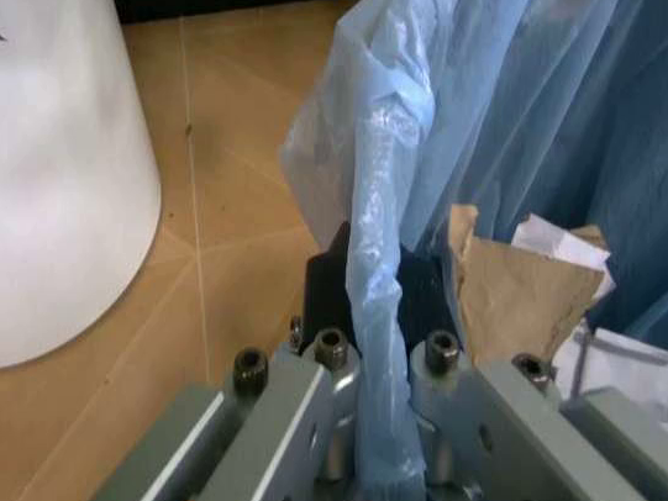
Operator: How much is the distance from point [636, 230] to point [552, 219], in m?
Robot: 0.035 m
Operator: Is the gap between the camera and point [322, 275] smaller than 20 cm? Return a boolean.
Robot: true
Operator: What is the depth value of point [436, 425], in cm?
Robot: 9.1 cm
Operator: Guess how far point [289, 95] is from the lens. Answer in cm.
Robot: 70.6 cm
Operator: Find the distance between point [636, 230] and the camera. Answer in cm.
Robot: 18.7 cm
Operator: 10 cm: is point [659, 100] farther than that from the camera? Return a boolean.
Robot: true
